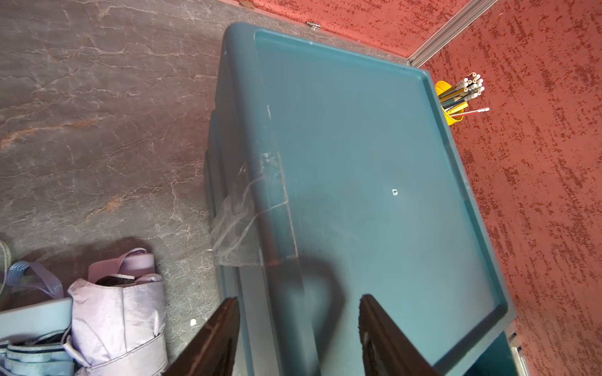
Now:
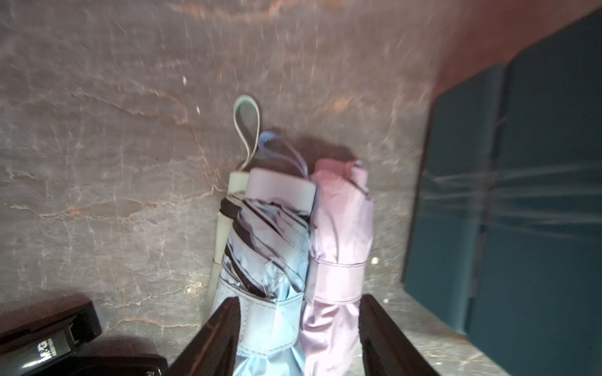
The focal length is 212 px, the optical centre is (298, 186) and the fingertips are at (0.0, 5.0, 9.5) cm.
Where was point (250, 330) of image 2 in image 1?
out of view
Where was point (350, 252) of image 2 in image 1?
[119, 342]
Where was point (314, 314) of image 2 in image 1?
out of view
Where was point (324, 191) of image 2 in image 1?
[75, 301]
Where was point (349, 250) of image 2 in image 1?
[118, 341]
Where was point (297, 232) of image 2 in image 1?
[30, 362]
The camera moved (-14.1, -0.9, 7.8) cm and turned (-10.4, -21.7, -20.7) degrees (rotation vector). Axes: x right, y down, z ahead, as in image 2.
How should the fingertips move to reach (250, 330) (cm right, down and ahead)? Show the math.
Match in image 1: out of view, so can't triangulate
Depth ≈ 13.1 cm
Right of the camera ≈ -3.0 cm
Down from the camera ≈ 8.4 cm
Offset = (right, down, depth) - fingertips = (-3.0, 8.4, 13.1) - (0.0, 5.0, 9.5) = (-3.0, 3.4, 3.6) cm
Between the fingers? no
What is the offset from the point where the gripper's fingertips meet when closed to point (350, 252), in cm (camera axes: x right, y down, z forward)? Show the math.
Match in image 1: (119, 342)
Lens distortion: small
Corrected for the turn = (119, 342) rotated by (10.4, 21.7, 20.7) degrees = (210, 225)
Disparity in x = 210 - 350 = -140 px
Pixels from centre = 210 - 298 = -88 px
Depth = (focal length · move right - pixels from centre · move ahead) / disparity = (212 · (-14.1) - (-88) · 7.8) / (-140) = (-2989.2 - (-686.4)) / (-140) = -2302.8 / (-140) = 16.4 cm
Right of the camera ≈ 4.0 cm
Down from the camera ≈ 4.8 cm
Offset = (right, down, depth) - fingertips = (4.0, 4.8, 16.4) - (0.0, 5.0, 9.5) = (4.0, -0.2, 6.9) cm
Between the fingers? no
